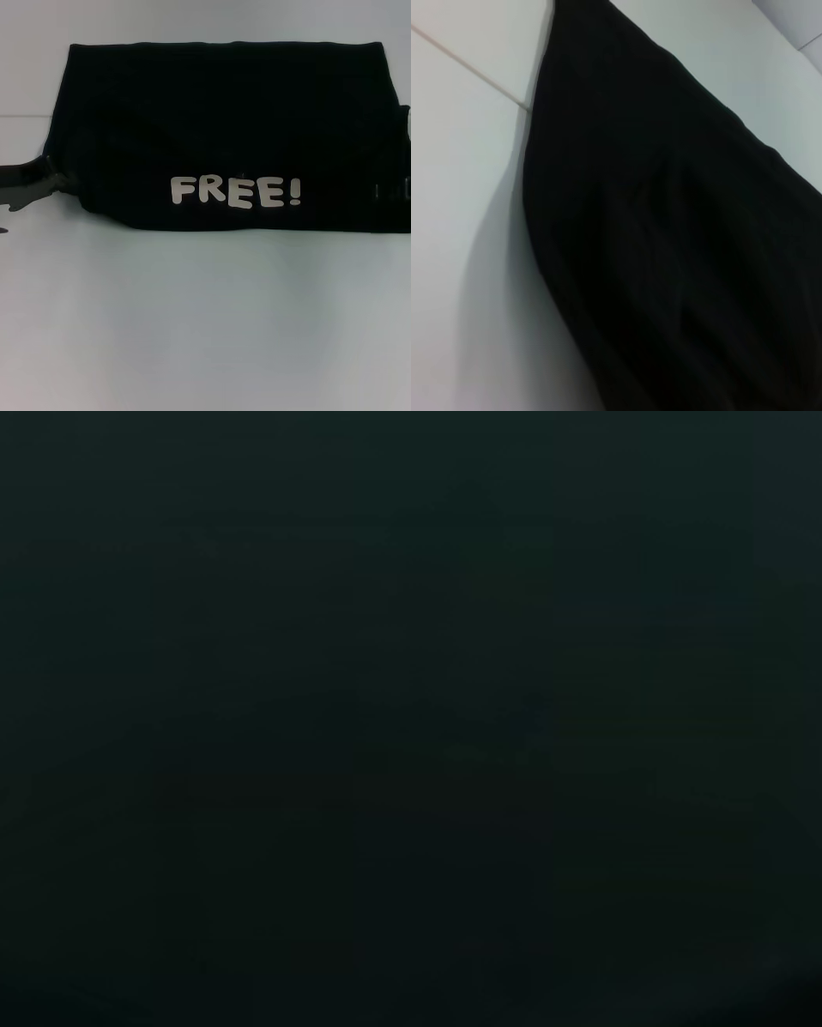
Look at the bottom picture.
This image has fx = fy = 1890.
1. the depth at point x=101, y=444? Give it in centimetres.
35.7cm.
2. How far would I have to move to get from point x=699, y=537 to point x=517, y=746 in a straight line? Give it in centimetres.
4.5cm.
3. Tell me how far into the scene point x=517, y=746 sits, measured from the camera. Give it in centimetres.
28.0cm.
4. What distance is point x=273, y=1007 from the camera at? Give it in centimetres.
26.8cm.
